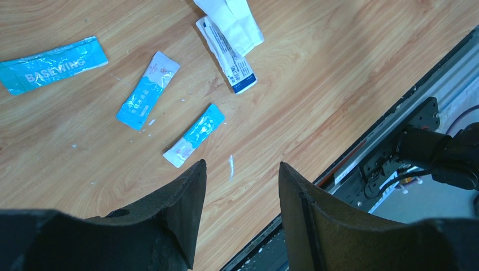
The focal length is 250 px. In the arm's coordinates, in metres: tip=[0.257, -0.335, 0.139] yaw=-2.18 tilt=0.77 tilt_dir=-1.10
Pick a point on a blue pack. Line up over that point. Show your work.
Blue pack: pixel (32, 71)
Going straight down, the gripper lands at: (193, 129)
Offset right in the picture ≈ -0.128 m
Offset up in the picture ≈ 0.056 m
Picture right, in the arm's axes = (cos(yaw), sin(yaw)) = (cos(-2.18), sin(-2.18)) = (-0.572, -0.820)
Picture up, in the arm's axes = (-sin(yaw), cos(yaw)) = (0.820, -0.572)
Move = offset right × picture right + offset up × picture up = -0.128 × (-0.572, -0.820) + 0.056 × (0.820, -0.572) = (0.119, 0.073) m
Goal = tip + move = (0.257, -0.335) + (0.119, 0.073) = (0.376, -0.262) m
Length of the move = √(0.119² + 0.073²) = 0.140 m
Lined up before the move (within 0.02 m)? 0.140 ≥ 0.02, so no
